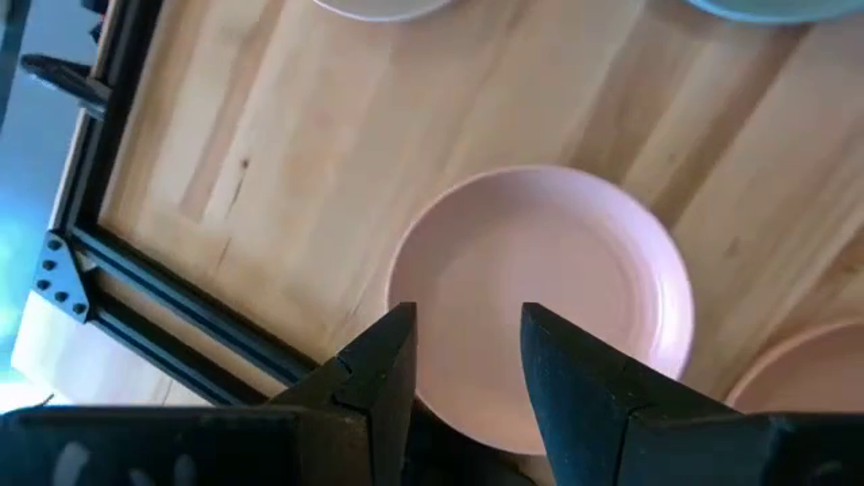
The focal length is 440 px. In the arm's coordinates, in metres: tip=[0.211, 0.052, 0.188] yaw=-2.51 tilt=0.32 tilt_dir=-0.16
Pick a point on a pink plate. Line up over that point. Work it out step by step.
Pink plate: pixel (535, 235)
Spot straight below the gripper: (517, 239)
Offset right in the image ≈ 0.012 m
Offset up in the image ≈ 0.003 m
Image right, in the arm's axes = (cos(yaw), sin(yaw)) = (cos(-2.51), sin(-2.51)) = (-0.807, -0.590)
Image up, in the arm's axes = (-sin(yaw), cos(yaw)) = (0.590, -0.807)
Move = offset right · image right + offset up · image up = 0.012 · (-0.807, -0.590) + 0.003 · (0.590, -0.807) = (-0.008, -0.010) m
New position = tip + move = (0.211, 0.052) + (-0.008, -0.010) = (0.203, 0.042) m
Distance to move = √((-0.008)² + (-0.010)²) = 0.013 m
Already lined up (within 0.02 m)? 0.013 < 0.02, so yes
